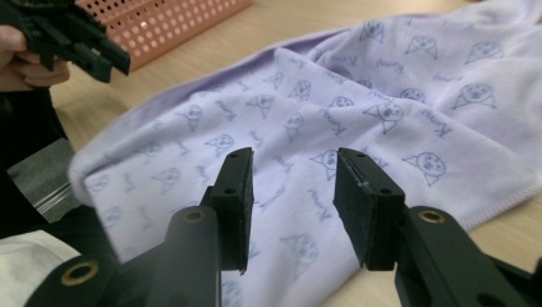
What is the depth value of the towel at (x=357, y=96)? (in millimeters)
About 285 millimeters
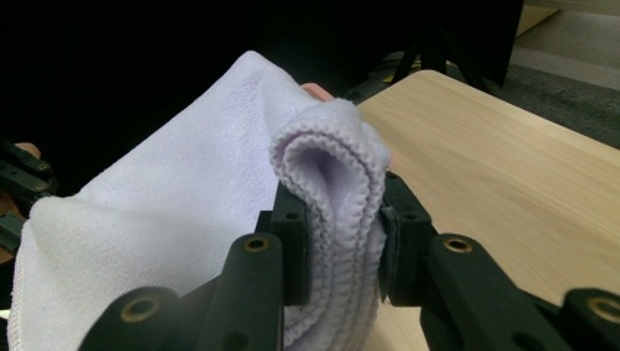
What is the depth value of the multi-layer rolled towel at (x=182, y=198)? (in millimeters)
About 164 millimeters
